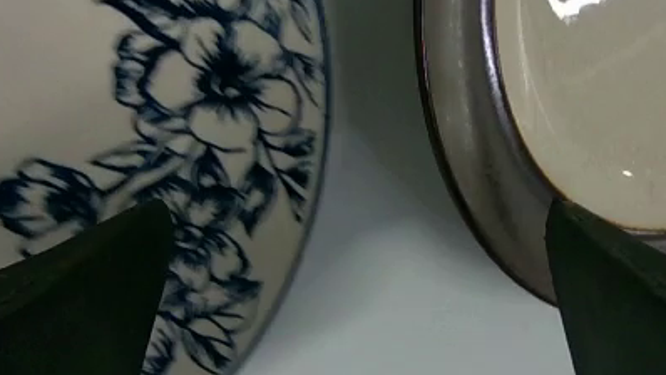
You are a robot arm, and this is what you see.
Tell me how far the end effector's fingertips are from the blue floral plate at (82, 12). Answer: It's 71mm.
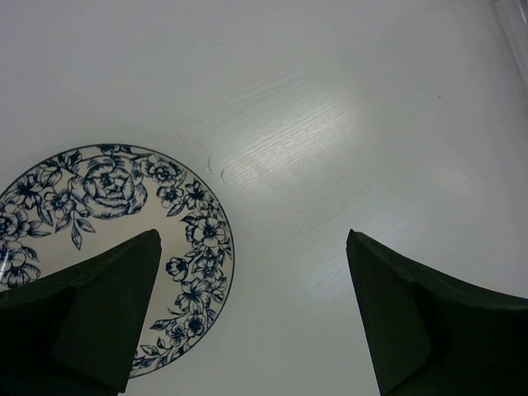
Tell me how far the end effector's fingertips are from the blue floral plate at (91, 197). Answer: It's 218mm.
